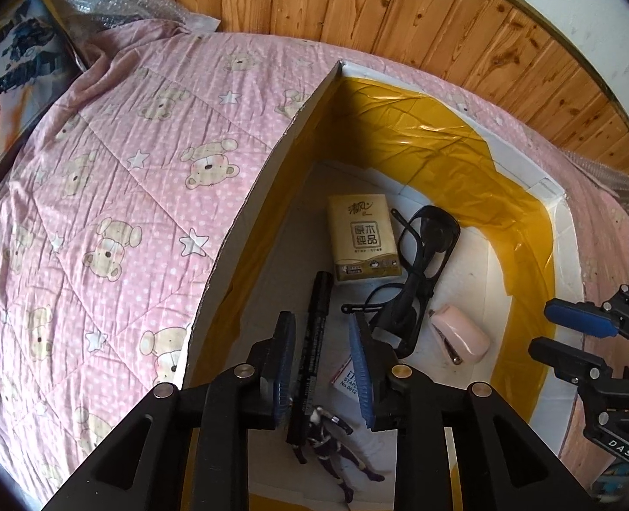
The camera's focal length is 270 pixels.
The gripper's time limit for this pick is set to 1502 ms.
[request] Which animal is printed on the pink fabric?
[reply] Bear
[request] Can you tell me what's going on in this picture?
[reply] Black gripper jaws with blue pads reach over an open white box lined with yellow tape, which holds a black pen, a small figure, a pink stapler-like item, a small yellow box and a black object with a cord, all on a pink quilted cover.
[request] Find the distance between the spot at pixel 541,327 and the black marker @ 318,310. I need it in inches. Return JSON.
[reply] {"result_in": 7.4}
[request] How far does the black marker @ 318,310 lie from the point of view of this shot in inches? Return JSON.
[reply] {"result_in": 7.8}
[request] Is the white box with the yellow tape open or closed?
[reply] Open
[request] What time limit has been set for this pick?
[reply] 1502 ms
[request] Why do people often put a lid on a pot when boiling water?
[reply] A lid traps heat, so the water boils faster and uses less energy.
